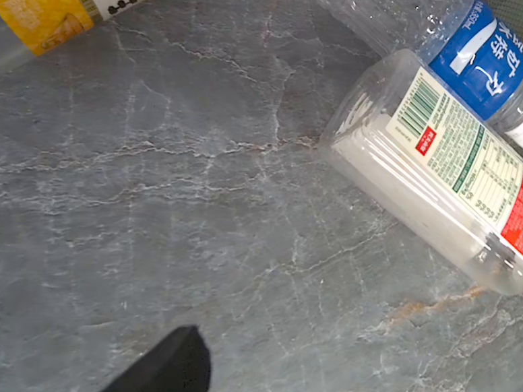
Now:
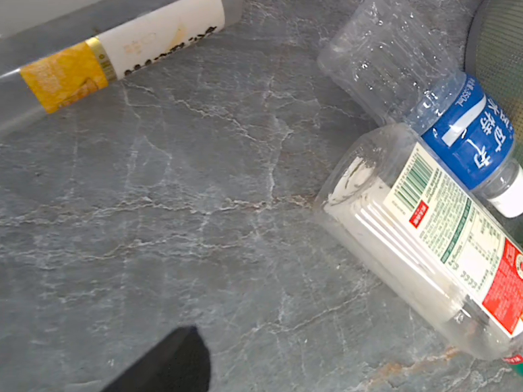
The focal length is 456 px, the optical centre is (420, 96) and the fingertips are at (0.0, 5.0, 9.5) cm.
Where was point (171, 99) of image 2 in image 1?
[165, 42]
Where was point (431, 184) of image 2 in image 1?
[438, 110]
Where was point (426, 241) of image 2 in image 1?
[437, 169]
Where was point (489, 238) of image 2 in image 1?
[506, 167]
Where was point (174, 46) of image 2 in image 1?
out of view
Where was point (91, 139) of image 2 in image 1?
[86, 84]
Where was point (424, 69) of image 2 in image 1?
out of view
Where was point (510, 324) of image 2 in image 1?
out of view
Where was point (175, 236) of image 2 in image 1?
[180, 180]
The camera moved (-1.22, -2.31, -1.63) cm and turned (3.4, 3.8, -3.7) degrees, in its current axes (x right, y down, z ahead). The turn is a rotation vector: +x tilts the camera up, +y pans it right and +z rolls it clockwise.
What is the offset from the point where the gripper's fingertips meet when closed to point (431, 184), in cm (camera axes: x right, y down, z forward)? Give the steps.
In image 1: (438, 110)
Lens distortion: small, but non-square pixels can throw off triangulation
Depth by eye ≈ 23.6 cm
Right of the camera ≈ 0.6 cm
Down from the camera ≈ 4.3 cm
From the fingertips = (right, down, depth) - fingertips = (0.6, 4.3, 23.6) - (0.0, 5.0, 9.5) = (0.6, -0.7, 14.1) cm
Is that point where the fingertips would close? no
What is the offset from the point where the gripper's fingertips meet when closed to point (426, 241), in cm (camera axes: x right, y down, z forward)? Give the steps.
In image 1: (437, 169)
Lens distortion: small, but non-square pixels can throw off triangulation
Depth by eye ≈ 22.8 cm
Right of the camera ≈ 0.3 cm
Down from the camera ≈ 6.8 cm
From the fingertips = (right, down, depth) - fingertips = (0.3, 6.8, 22.8) - (0.0, 5.0, 9.5) = (0.3, 1.8, 13.3) cm
Is that point where the fingertips would close? no
